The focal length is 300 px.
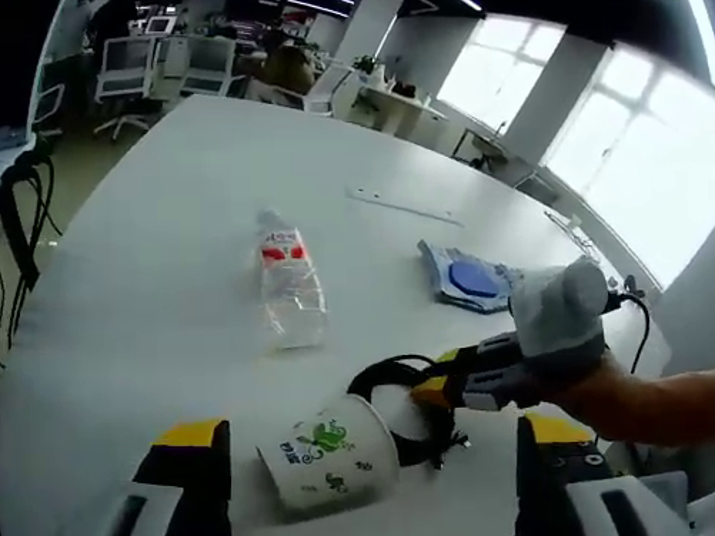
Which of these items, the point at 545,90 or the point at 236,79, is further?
the point at 545,90

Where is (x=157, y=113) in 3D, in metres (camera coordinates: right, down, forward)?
(-2.069, -1.631, 2.292)

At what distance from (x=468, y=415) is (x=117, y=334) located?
36.6 centimetres

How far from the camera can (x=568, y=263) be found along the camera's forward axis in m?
0.890

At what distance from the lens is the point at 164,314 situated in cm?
24.4

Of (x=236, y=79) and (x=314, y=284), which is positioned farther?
(x=236, y=79)

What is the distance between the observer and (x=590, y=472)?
5.4 cm

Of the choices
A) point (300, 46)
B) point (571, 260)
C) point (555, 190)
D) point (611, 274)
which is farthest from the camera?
point (555, 190)

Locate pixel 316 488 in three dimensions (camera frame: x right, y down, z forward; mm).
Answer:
(-27, 133, 146)

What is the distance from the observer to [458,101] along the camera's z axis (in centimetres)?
376.6

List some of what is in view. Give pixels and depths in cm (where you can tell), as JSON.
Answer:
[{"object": "thin white strip", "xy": [401, 205], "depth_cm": 60.8}, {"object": "clear water bottle", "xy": [291, 287]}, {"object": "white table", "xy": [166, 237], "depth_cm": 31.4}, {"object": "paper cup", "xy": [326, 458], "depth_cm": 15.6}, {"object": "packet", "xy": [468, 277], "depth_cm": 47.3}, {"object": "cable", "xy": [383, 375]}]

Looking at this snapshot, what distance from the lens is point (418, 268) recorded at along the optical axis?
1.507ft

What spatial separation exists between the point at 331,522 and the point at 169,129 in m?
0.760

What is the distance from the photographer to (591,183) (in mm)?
2038

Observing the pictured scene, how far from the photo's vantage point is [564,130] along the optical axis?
2240mm

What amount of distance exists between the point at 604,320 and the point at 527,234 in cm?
38.0

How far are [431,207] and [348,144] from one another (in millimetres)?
321

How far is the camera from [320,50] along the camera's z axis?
4731mm
